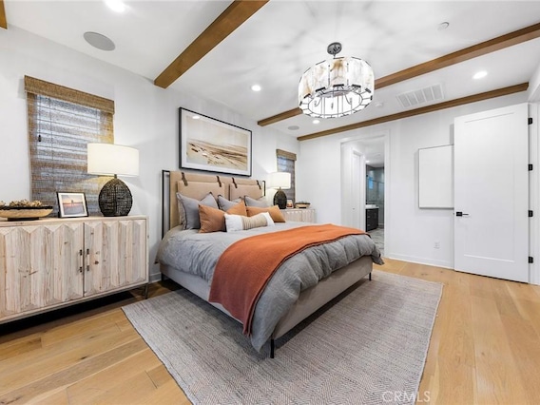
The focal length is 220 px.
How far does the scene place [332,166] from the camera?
16.5 feet

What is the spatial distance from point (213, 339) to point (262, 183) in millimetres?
3171

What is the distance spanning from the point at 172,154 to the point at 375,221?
23.0 ft

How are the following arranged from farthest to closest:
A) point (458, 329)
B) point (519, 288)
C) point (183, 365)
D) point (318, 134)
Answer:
point (318, 134), point (519, 288), point (458, 329), point (183, 365)

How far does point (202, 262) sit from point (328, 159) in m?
3.92

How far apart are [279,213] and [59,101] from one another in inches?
113

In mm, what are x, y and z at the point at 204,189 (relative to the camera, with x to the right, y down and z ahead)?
(-974, -193, 3375)

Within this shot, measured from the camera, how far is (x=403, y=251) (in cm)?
402

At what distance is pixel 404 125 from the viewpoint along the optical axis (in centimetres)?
399

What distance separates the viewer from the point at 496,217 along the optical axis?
9.99ft

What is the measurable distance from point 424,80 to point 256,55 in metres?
2.21

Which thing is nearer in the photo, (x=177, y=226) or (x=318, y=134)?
(x=177, y=226)

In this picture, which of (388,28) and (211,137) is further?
(211,137)

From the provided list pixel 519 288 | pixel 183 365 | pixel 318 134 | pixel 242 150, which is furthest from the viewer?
pixel 318 134

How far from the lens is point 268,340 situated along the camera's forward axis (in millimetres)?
1645

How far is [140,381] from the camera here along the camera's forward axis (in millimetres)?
1355

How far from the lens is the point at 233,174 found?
3994 mm

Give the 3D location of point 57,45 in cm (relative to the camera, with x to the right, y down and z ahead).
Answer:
(-219, -162, 235)

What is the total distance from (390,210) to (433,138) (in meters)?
1.40

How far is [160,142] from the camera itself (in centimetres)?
312

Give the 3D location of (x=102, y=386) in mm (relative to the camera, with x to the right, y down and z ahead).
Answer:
(-973, 1067, 1317)

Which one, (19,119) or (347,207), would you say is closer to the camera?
(19,119)

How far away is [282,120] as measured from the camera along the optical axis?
4301 millimetres
